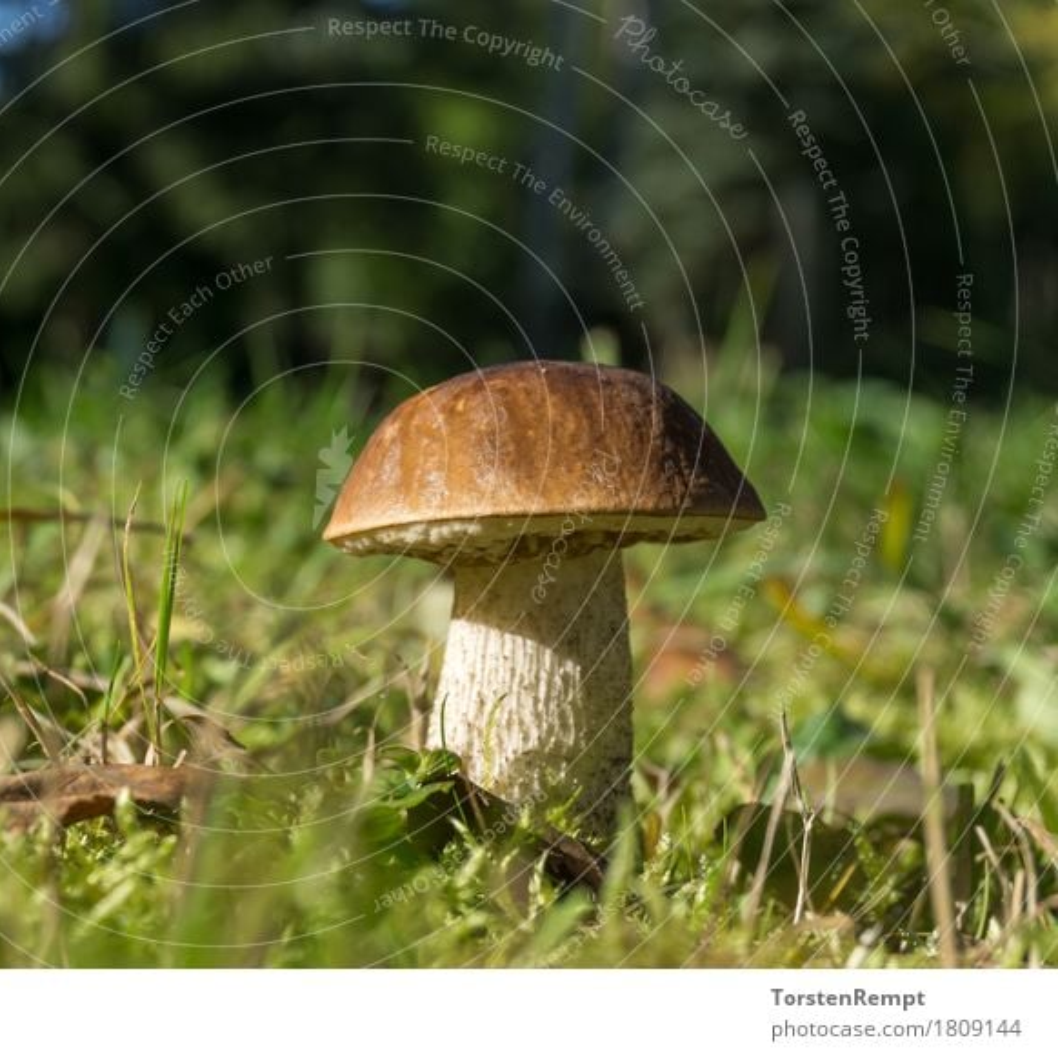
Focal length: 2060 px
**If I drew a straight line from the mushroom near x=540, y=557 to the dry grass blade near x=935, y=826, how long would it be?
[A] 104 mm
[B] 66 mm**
A

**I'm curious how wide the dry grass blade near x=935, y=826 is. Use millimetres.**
4 mm

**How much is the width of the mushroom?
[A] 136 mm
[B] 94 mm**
B

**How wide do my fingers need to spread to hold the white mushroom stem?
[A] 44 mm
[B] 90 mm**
A

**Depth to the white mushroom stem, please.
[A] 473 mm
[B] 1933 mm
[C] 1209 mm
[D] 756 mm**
A

